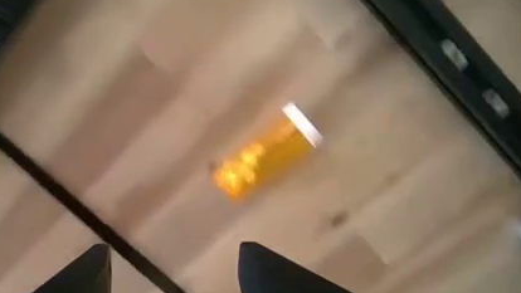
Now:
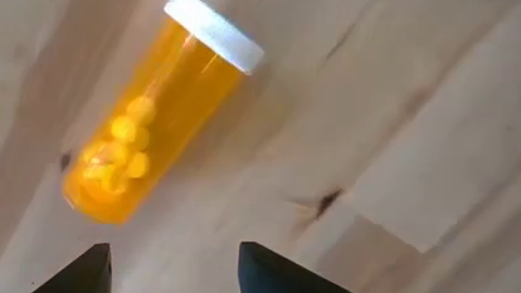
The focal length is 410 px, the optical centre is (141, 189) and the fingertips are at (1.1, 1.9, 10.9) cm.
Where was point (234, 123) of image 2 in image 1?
[300, 170]
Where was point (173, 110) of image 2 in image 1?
[273, 155]
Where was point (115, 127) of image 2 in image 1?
[244, 155]
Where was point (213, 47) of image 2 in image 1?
[301, 130]
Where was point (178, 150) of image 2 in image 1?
[269, 175]
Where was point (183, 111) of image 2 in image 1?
[280, 156]
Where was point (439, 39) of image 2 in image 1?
[406, 152]
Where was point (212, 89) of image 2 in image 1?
[296, 150]
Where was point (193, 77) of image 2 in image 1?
[288, 142]
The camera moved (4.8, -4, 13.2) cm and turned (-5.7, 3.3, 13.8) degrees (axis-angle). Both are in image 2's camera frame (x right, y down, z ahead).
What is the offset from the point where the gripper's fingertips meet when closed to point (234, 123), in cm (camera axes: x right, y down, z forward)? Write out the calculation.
Match in image 1: (300, 170)
Lens distortion: small
Corrected for the turn = (300, 170) rotated by (5.7, -3.3, -13.8) degrees = (262, 95)
Disparity in x = 262 − 234 = 28 px
Pixels from centre = 262 − 141 = 121 px
Depth = (focal length × move right − pixels from centre × move ahead) / disparity = (410 × 4.8 − 121 × 13.2) / 28 = (1968 − 1597.2) / 28 = 370.8 / 28 = 13.2 cm
Right of the camera = (x − centre x) × depth / focal length = (234 − 141) × 13.2 / 410 = 3.0 cm
Down from the camera = (y − centre y) × depth / focal length = (123 − 189) × 13.2 / 410 = -2.1 cm
From the fingertips = (right, down, depth) − fingertips = (3.0, -2.1, 13.2) − (1.1, 1.9, 10.9) = (1.9, -4.0, 2.3) cm
Between the fingers? no
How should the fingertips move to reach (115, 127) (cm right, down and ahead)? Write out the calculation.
Match in image 1: (244, 155)
Lens distortion: small
Corrected for the turn = (244, 155) rotated by (5.7, -3.3, -13.8) degrees = (205, 93)
Disparity in x = 205 − 115 = 90 px
Pixels from centre = 205 − 141 = 64 px
Depth = (focal length × move right − pixels from centre × move ahead) / disparity = (410 × 4.8 − 64 × 13.2) / 90 = (1968 − 844.8) / 90 = 1123.2 / 90 = 12.5 cm
Right of the camera = (x − centre x) × depth / focal length = (115 − 141) × 12.5 / 410 = -0.8 cm
Down from the camera = (y − centre y) × depth / focal length = (127 − 189) × 12.5 / 410 = -1.9 cm
From the fingertips = (right, down, depth) − fingertips = (-0.8, -1.9, 12.5) − (1.1, 1.9, 10.9) = (-1.9, -3.8, 1.6) cm
Between the fingers? no
